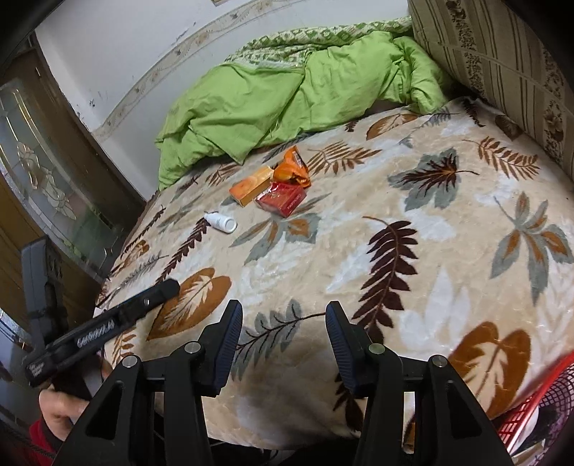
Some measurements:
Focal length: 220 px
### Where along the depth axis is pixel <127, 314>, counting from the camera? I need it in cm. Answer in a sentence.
Pixel <127, 314> is at a depth of 12.5 centimetres.

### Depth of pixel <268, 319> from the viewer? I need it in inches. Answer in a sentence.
Measured from the camera, pixel <268, 319> is 9.3 inches away.

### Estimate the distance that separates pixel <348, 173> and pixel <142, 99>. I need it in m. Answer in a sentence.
A straight line from pixel <348, 173> to pixel <142, 99> would be 1.107 metres long.

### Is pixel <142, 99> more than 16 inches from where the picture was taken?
yes

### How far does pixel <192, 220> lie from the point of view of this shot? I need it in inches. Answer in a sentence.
The distance from the camera to pixel <192, 220> is 19.5 inches.

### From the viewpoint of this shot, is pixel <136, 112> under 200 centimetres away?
yes

